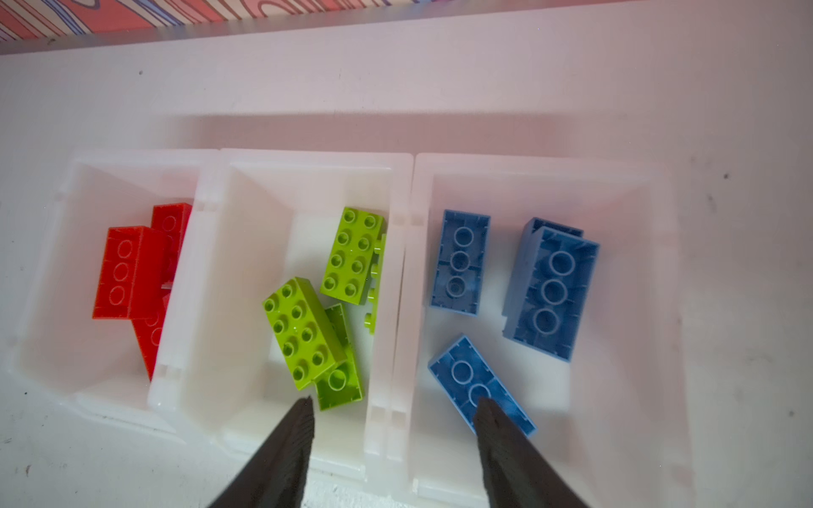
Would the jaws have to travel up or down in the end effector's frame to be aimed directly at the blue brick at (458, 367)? It's down in the gripper's frame.
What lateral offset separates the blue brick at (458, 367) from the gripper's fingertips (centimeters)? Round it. Probably 5 cm right.
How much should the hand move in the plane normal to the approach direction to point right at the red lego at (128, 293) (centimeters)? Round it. It's 19 cm left and 3 cm down in the gripper's frame.
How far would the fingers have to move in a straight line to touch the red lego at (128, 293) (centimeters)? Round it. Around 22 cm, I'd say.
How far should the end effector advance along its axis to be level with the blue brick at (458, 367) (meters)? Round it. Something like 0.07 m.
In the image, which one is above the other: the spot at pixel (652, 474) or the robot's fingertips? The robot's fingertips appear above the spot at pixel (652, 474) in the image.
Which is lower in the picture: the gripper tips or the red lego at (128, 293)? In the picture, the gripper tips appear lower than the red lego at (128, 293).
